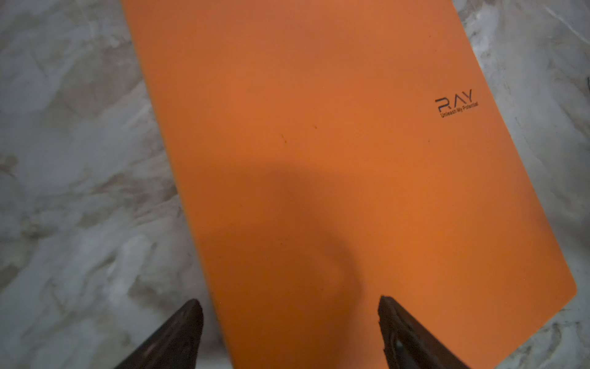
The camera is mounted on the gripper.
(1) From where this photo was taken, how far away is the point at (178, 61)?
Solution: Its depth is about 105 mm.
(2) Estimate depth: the point at (154, 199).
Solution: Approximately 103 mm.
(3) Roughly how far is the point at (154, 199) from the point at (526, 259) in the actual scene?
Solution: 241 mm or so.
(4) Which one is more in the foreground, the point at (167, 72) or the point at (390, 141)?
Solution: Closer: the point at (167, 72)
(5) Tell me the distance between the point at (136, 298) and the point at (76, 304).
Solution: Estimated: 24 mm.
